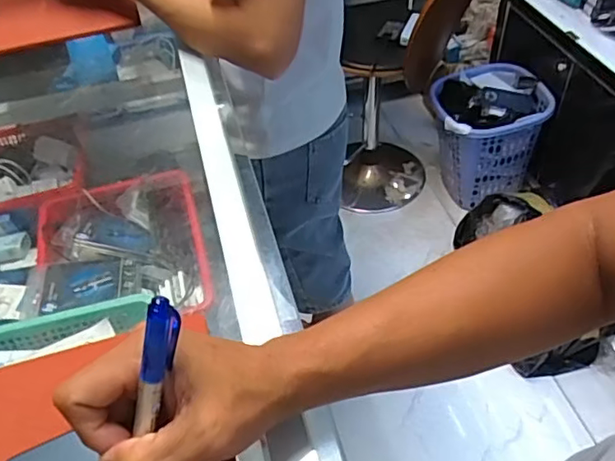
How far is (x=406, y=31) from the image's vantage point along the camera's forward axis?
155.3cm

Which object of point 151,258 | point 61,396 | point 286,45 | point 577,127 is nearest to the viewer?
point 61,396

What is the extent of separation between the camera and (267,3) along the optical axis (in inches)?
23.10

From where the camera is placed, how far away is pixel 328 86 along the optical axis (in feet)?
2.831

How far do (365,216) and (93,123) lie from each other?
1111 millimetres

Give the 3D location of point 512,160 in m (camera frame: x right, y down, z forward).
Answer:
(0.604, -0.205, 1.699)

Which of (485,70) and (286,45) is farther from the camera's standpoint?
(485,70)

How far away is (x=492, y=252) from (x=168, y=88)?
0.646 metres

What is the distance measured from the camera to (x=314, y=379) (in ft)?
1.026

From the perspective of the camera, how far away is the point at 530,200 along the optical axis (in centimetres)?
150.5

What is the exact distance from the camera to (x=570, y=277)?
35.4 cm

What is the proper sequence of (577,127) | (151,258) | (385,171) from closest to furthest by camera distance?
(151,258)
(577,127)
(385,171)

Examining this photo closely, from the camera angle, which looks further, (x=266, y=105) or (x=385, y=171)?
(x=385, y=171)

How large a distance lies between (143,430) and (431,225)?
168.6 centimetres

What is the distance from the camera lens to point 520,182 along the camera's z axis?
5.829 ft

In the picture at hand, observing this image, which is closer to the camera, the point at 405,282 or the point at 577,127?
the point at 405,282

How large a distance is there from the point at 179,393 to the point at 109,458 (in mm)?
44

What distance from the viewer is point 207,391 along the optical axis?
274 mm

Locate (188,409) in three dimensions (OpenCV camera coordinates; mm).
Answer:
(-57, 86, 269)

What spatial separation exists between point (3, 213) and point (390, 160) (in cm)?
140.5

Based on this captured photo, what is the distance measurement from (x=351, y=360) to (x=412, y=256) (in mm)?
1521

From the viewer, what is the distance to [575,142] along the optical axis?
171.8 cm

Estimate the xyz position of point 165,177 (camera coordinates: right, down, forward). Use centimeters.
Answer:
(-20.0, -7.3, 80.9)
